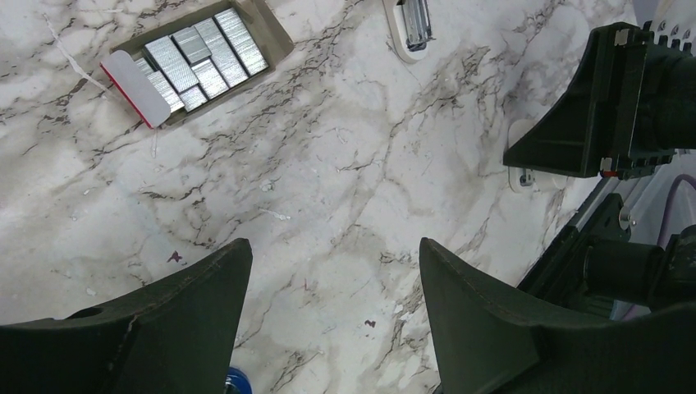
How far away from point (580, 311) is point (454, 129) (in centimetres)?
26.4

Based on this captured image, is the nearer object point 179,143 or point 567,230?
point 179,143

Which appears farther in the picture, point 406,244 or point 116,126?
point 406,244

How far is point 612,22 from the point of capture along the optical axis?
422 mm

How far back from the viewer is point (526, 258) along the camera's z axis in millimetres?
347

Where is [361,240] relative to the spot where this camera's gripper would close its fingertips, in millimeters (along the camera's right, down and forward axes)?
(14, 8, 95)

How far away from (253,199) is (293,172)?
30 mm

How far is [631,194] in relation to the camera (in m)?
0.46

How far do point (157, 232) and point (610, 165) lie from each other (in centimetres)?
28.3

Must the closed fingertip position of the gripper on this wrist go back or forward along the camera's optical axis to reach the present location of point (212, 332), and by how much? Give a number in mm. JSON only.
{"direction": "back", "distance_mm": 44}

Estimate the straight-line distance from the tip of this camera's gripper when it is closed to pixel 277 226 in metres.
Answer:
0.07

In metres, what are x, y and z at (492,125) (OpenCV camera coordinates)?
(0.125, -0.067, 0.313)

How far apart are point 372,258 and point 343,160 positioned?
2.81 inches

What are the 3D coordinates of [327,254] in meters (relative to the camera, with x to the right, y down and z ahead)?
(-0.015, 0.035, 0.231)

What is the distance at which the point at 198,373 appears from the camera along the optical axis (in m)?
0.10

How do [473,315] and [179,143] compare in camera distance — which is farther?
[179,143]

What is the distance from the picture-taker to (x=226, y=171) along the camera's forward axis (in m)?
0.20

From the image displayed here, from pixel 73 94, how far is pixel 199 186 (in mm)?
67

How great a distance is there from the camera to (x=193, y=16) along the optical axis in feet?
0.59

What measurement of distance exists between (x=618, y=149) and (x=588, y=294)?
0.22 metres

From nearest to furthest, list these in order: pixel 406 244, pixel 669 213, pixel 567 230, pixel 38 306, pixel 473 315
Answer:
pixel 473 315
pixel 38 306
pixel 406 244
pixel 567 230
pixel 669 213

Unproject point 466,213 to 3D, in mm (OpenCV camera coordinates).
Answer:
(97, 10, 299)

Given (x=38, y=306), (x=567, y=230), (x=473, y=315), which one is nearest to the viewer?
(x=473, y=315)

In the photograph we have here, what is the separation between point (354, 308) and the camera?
0.24m

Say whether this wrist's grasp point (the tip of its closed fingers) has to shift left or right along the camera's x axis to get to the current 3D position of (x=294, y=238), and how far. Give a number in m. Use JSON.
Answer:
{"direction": "left", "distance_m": 0.028}

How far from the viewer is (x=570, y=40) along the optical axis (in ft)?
1.23

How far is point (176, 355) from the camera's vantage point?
8.4 cm
